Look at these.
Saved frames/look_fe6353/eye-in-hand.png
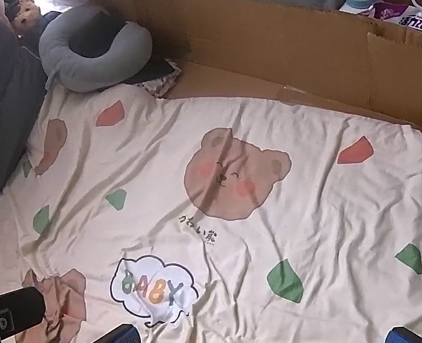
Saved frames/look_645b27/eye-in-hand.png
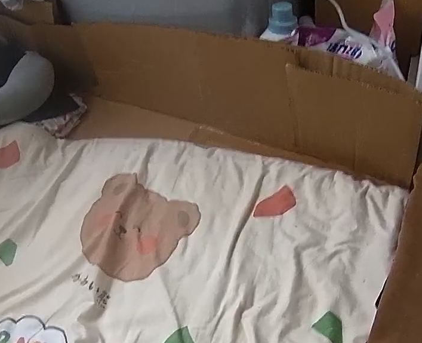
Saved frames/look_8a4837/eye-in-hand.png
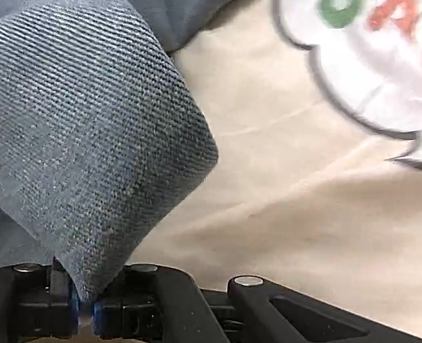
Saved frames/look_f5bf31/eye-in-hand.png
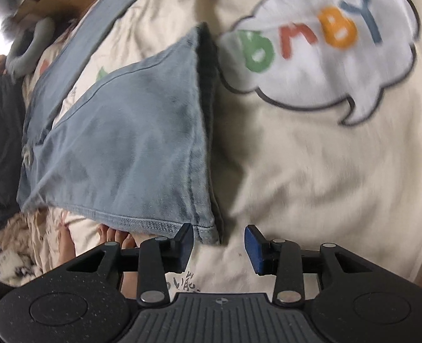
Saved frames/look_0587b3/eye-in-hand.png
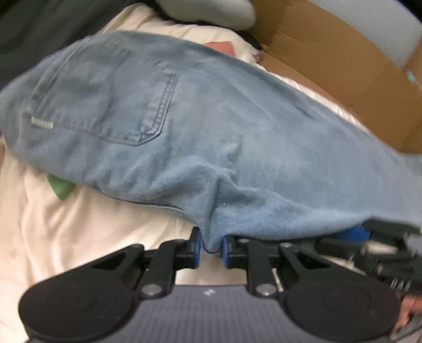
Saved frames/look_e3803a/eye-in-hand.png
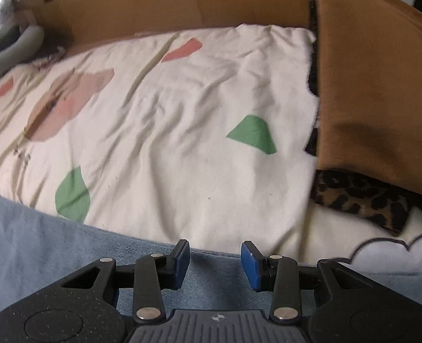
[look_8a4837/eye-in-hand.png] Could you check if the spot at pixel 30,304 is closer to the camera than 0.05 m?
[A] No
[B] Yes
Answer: [A]
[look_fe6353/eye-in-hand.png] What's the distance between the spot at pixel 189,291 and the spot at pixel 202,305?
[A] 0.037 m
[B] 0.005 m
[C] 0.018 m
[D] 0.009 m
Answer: [A]
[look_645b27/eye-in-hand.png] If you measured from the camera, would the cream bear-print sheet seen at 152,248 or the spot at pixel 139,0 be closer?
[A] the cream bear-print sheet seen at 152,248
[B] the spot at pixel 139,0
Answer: [A]
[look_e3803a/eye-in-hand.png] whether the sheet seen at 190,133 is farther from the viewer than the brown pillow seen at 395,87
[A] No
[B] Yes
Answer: [B]
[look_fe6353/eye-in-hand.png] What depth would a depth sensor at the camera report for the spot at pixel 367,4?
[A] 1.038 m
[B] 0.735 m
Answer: [B]
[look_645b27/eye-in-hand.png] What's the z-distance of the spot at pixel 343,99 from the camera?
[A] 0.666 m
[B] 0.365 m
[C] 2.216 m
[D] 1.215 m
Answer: [A]
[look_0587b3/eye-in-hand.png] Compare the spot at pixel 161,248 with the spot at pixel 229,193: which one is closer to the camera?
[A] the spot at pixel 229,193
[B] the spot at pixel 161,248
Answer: [B]
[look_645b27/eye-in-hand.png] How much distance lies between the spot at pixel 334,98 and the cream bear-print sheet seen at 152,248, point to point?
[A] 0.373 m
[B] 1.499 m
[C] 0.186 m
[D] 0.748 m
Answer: [A]
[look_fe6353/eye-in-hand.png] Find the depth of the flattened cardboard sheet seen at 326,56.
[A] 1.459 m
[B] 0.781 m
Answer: [B]
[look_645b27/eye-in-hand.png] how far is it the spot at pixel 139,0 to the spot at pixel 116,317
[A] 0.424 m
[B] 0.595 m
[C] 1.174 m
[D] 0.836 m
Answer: [B]
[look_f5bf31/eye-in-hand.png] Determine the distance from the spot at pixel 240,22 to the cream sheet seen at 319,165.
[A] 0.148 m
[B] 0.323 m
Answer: [A]
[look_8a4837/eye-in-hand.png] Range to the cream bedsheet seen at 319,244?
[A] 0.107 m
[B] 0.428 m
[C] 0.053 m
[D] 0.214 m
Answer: [D]
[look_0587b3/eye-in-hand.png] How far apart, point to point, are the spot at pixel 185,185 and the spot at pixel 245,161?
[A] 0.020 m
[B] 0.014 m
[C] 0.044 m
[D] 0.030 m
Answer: [C]
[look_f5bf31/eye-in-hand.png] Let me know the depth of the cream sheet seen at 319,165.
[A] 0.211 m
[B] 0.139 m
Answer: [B]
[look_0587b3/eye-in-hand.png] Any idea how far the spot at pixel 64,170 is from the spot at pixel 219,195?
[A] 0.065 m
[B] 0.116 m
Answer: [B]
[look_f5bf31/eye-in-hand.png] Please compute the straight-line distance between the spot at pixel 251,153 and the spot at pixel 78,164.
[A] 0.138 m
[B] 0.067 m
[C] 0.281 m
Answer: [C]
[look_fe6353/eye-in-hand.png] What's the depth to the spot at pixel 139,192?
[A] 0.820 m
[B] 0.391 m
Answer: [A]
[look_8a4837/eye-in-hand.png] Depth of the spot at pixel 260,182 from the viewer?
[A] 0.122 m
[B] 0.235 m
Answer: [B]
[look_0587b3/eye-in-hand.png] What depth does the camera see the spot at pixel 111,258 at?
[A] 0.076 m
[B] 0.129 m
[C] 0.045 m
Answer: [A]
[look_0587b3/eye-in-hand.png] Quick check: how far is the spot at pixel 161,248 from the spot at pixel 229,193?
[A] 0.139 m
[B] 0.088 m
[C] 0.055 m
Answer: [C]
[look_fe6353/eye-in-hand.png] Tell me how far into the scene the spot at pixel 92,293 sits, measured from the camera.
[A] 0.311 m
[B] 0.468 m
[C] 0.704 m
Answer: [C]
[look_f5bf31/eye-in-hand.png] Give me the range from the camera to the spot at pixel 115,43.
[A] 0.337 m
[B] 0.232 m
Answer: [A]
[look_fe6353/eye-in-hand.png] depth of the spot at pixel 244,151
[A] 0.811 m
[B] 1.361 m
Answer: [A]
